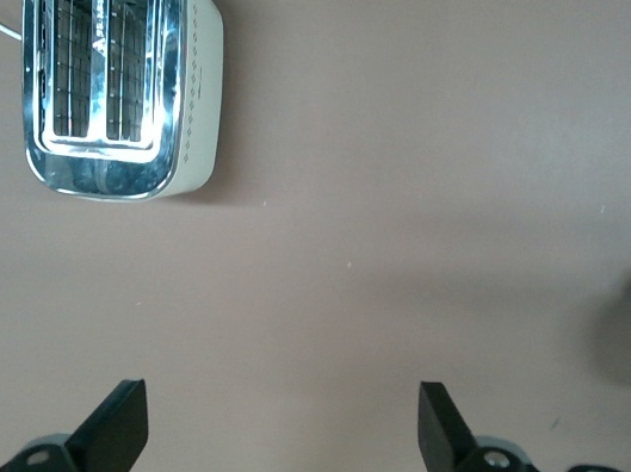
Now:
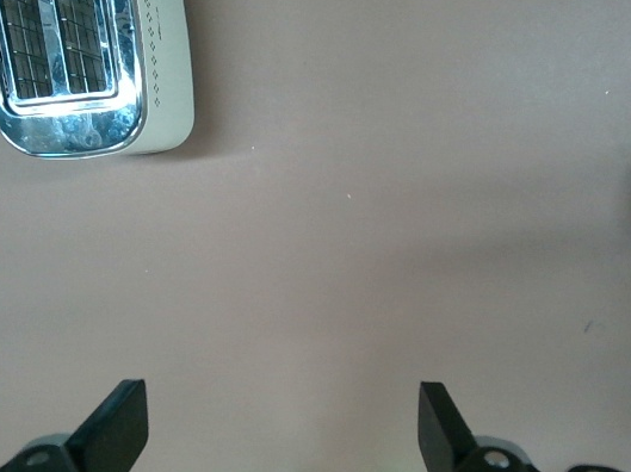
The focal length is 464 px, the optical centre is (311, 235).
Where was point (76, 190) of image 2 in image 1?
[85, 214]
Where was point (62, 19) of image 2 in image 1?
[111, 68]
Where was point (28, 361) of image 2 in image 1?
[1, 374]
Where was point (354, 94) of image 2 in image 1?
[370, 170]
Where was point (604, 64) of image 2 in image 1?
[603, 183]
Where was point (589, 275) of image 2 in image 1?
[564, 375]
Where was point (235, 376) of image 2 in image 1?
[209, 420]
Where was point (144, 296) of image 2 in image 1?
[133, 328]
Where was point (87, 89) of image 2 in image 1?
[121, 136]
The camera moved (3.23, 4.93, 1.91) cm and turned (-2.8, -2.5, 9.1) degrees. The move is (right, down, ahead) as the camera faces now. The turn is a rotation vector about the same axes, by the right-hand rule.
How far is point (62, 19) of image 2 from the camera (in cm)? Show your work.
In image 1: (111, 68)
Lens distortion: small
Without the rotation = (111, 68) rotated by (2.8, 2.5, -9.1) degrees = (106, 78)
Shift in y = 78 - 19 = 59 px
Pixels from centre = 78 - 235 = -157 px
Depth = (focal length * move down - pixels from centre * move ahead) / shift = (464 * 4.93 - (-157) * 1.91) / 59 = (2287.52 - (-299.87)) / 59 = 2587.39 / 59 = 43.9 cm
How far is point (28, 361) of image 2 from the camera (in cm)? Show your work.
In image 1: (1, 374)
Lens distortion: small
Without the rotation = (1, 374) rotated by (2.8, 2.5, -9.1) degrees = (57, 390)
Shift in x = 57 - 28 = 29 px
Pixels from centre = 57 - 311 = -254 px
Depth = (focal length * move right - pixels from centre * move ahead) / shift = (464 * 3.23 - (-254) * 1.91) / 29 = (1498.72 - (-485.14)) / 29 = 1983.86 / 29 = 68.4 cm
